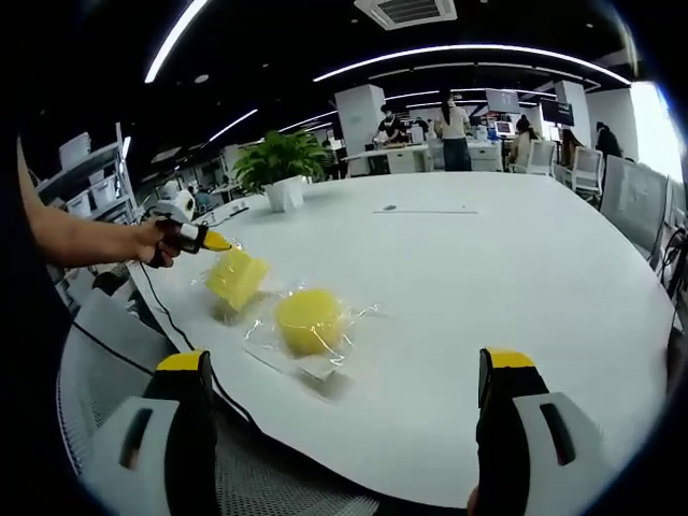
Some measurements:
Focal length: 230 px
the point at (x=513, y=141) distance from viewpoint	186 cm
range to the point at (x=478, y=296)	26 cm
distance camera to the point at (x=397, y=197)	77 cm
3D dist the point at (x=385, y=388) to the point at (x=393, y=289)	16 cm
the point at (x=393, y=289) depth	32 cm
